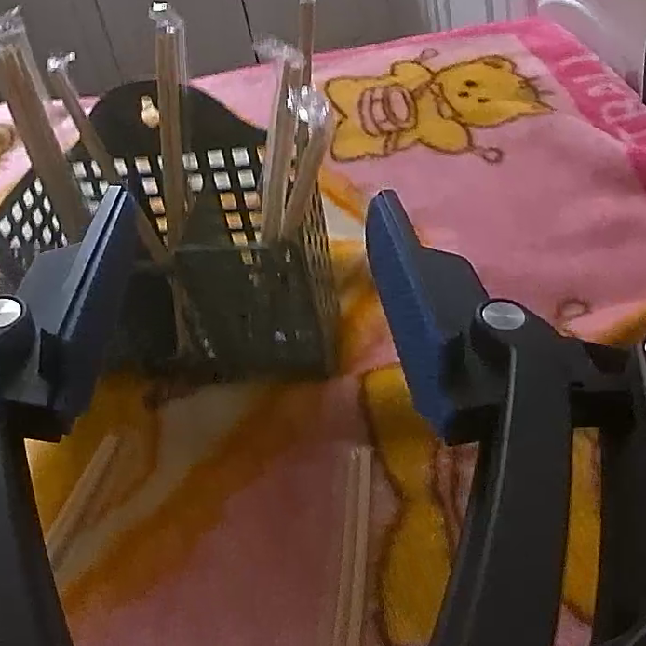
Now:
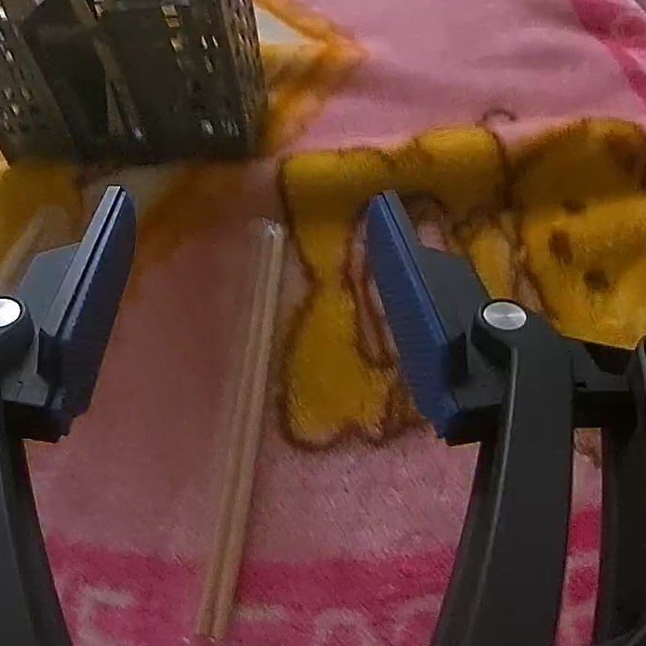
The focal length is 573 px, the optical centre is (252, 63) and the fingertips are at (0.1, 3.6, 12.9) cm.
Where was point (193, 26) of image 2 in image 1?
[271, 265]
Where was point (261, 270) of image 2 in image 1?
[350, 494]
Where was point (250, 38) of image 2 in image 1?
[322, 247]
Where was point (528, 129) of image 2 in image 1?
[603, 321]
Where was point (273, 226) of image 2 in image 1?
[358, 448]
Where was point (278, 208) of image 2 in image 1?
[362, 429]
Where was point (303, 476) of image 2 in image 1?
out of view
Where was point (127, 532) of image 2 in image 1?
out of view
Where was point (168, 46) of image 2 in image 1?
[244, 275]
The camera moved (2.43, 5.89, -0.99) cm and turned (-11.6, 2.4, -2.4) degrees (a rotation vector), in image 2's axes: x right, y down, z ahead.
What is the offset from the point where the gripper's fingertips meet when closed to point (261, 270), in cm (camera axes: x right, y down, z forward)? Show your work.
Same point in image 1: (350, 494)
Lens distortion: too large to triangulate
Estimated depth ≈ 26.0 cm
Right of the camera ≈ 0.4 cm
Down from the camera ≈ 9.9 cm
From the fingertips = (right, down, depth) - fingertips = (0.4, 9.9, 26.0) - (0.1, 3.6, 12.9) = (0.3, 6.3, 13.1) cm
Would closing now pinch that exact spot? no
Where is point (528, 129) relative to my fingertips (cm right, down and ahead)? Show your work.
Same point in image 1: (603, 321)
Lens distortion: too large to triangulate
Estimated depth ≈ 27.6 cm
Right of the camera ≈ 14.5 cm
Down from the camera ≈ 3.5 cm
From the fingertips = (right, down, depth) - fingertips = (14.5, 3.5, 27.6) - (0.1, 3.6, 12.9) = (14.4, -0.1, 14.7) cm
Would closing now pinch that exact spot? no
